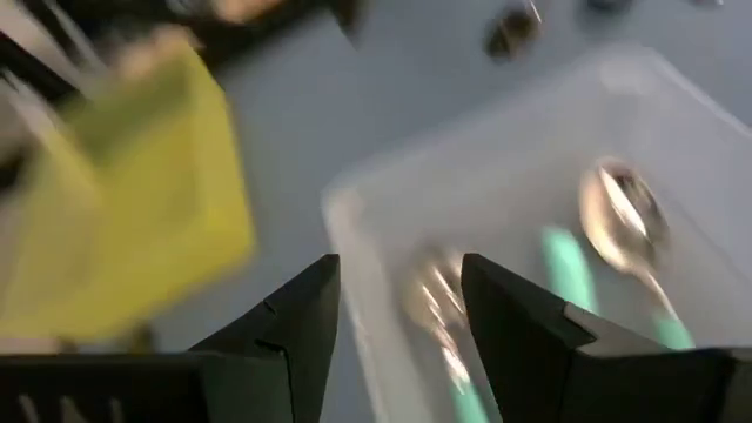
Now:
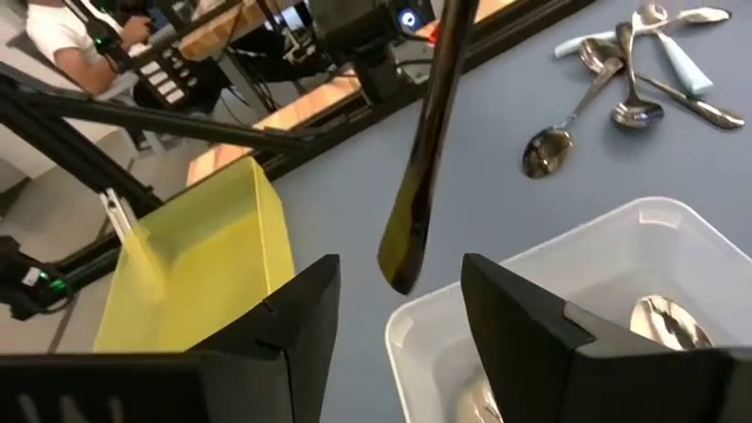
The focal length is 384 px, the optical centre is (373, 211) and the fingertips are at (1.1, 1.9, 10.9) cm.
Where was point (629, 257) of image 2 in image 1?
[588, 125]
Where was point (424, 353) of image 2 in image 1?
[372, 237]
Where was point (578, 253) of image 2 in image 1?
[535, 119]
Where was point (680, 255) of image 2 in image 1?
[646, 124]
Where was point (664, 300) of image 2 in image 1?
[621, 167]
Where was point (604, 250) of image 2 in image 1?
[562, 115]
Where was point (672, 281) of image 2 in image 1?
[631, 152]
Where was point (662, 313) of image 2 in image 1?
[616, 176]
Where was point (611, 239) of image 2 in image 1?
[571, 103]
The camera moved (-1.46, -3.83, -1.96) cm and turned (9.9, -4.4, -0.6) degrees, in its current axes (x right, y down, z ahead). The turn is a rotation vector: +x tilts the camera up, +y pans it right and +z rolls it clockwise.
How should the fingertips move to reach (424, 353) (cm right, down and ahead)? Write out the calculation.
Same point in image 1: (372, 237)
Lens distortion: small
With the camera's turn undone = (372, 237) rotated by (-9.9, 4.4, 0.6) degrees = (401, 305)
Shift in y = 305 - 353 = -48 px
Pixels from centre = 305 - 211 = 94 px
Depth = (focal length * move down - pixels from centre * move ahead) / shift = (384 * (-3.83) - 94 * (-1.96)) / (-48) = (-1470.72 - (-184.24)) / (-48) = -1286.48 / (-48) = 26.8 cm
Right of the camera = (x - centre x) * depth / focal length = (424 - 373) * 26.8 / 384 = 3.6 cm
Down from the camera = (y - centre y) * depth / focal length = (353 - 211) * 26.8 / 384 = 9.9 cm
Offset = (right, down, depth) - fingertips = (3.6, 9.9, 26.8) - (1.1, 1.9, 10.9) = (2.5, 8.0, 15.9) cm
If I closed now, would that point be between the fingertips? no
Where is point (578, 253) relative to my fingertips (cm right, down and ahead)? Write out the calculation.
Same point in image 1: (535, 119)
Lens distortion: small
With the camera's turn undone = (535, 119) rotated by (-9.9, 4.4, 0.6) degrees = (567, 187)
Shift in y = 187 - 253 = -66 px
Pixels from centre = 187 - 211 = -24 px
Depth = (focal length * move down - pixels from centre * move ahead) / shift = (384 * (-3.83) - (-24) * (-1.96)) / (-66) = (-1470.72 - 47.04) / (-66) = -1517.76 / (-66) = 23.0 cm
Right of the camera = (x - centre x) * depth / focal length = (578 - 373) * 23.0 / 384 = 12.3 cm
Down from the camera = (y - centre y) * depth / focal length = (253 - 211) * 23.0 / 384 = 2.5 cm
Offset = (right, down, depth) - fingertips = (12.3, 2.5, 23.0) - (1.1, 1.9, 10.9) = (11.2, 0.6, 12.1) cm
If I closed now, would that point be between the fingertips? no
